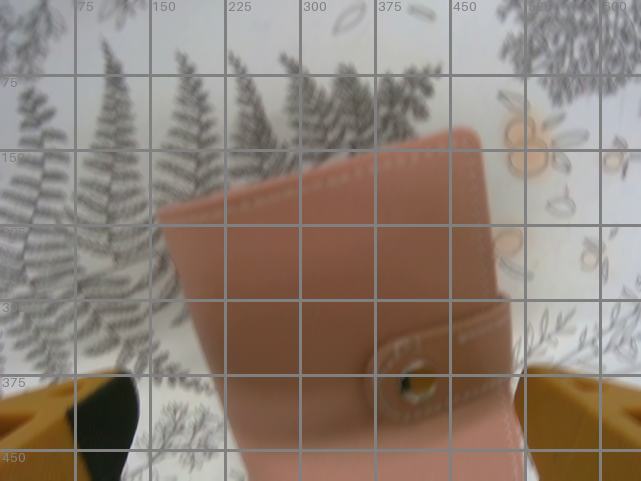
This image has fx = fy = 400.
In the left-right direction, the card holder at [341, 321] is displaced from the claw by 4 mm right.
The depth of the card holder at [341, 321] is 90 mm.
